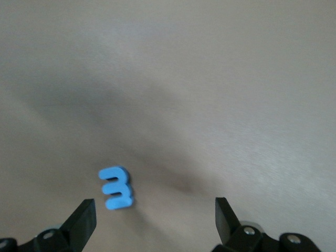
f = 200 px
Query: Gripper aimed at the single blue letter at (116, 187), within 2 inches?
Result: Yes.
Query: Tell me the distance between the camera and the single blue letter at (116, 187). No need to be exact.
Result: About 7 inches.
